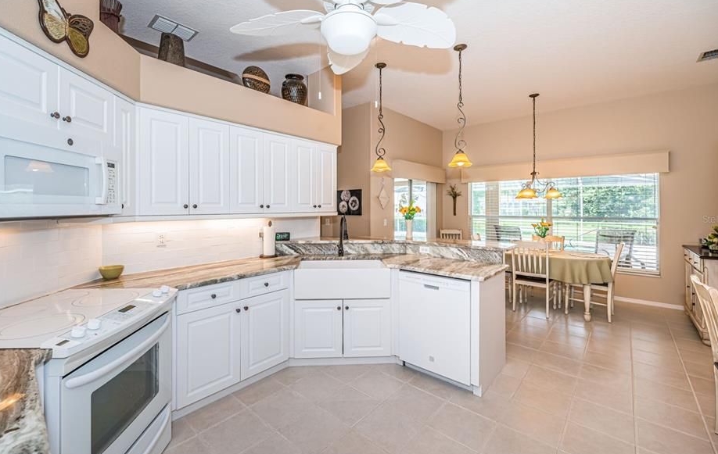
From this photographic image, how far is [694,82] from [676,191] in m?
1.41

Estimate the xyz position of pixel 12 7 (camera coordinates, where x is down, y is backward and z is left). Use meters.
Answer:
(-0.93, -1.26, 1.46)

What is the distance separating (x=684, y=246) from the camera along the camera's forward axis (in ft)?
14.1

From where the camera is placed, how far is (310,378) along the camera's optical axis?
8.83 ft

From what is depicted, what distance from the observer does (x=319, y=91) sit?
3612 millimetres

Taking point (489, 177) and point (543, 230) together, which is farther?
point (489, 177)

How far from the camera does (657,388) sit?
2.63 metres

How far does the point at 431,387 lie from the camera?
8.56ft

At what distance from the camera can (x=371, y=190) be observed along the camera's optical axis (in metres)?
4.83

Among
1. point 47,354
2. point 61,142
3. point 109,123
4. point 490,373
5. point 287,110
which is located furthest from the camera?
point 287,110

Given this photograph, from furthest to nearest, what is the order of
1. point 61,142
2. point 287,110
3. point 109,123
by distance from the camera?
point 287,110 > point 109,123 > point 61,142

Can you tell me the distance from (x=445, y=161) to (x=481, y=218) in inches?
53.7

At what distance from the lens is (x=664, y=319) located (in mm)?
4178

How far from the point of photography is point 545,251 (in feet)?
14.0

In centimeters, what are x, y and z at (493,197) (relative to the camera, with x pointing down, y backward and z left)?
(-57, -615, -254)

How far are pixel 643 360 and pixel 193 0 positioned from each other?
4890 mm

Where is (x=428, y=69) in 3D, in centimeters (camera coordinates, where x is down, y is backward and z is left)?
(-182, -365, -79)

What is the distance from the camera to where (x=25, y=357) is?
1.10 metres

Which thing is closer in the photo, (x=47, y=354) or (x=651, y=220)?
(x=47, y=354)

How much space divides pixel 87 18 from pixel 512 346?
4202 mm

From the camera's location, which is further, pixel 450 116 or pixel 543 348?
pixel 450 116

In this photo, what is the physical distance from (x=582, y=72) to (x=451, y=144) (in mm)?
2800

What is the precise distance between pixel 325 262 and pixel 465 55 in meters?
2.57
